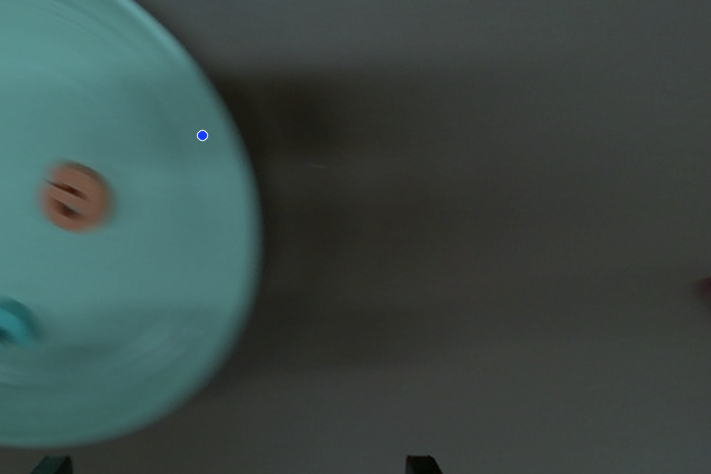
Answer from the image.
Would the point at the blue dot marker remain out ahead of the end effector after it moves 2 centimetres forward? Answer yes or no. yes
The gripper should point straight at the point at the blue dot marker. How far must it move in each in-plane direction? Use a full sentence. In its own frame, the gripper should go toward the point at the blue dot marker by 1.6 centimetres left and 10.1 centimetres up.
